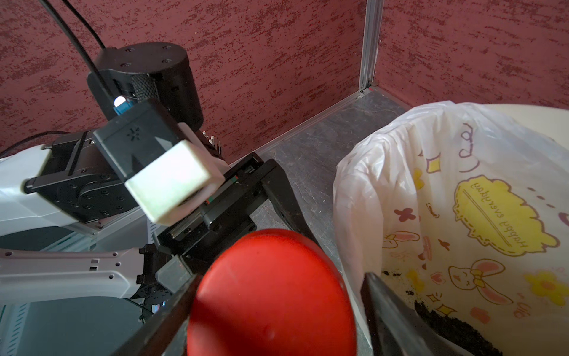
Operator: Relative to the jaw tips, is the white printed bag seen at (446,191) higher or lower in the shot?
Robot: In the shot, the white printed bag seen at (446,191) appears higher than the jaw tips.
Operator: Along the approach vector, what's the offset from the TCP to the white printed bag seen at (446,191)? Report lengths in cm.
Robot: The white printed bag seen at (446,191) is 14.1 cm ahead.
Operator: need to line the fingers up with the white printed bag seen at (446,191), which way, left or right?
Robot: Looks like right.
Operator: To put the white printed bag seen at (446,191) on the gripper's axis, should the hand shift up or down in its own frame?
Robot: In the end effector's frame, pointing straight at the white printed bag seen at (446,191) requires the gripper to move down.
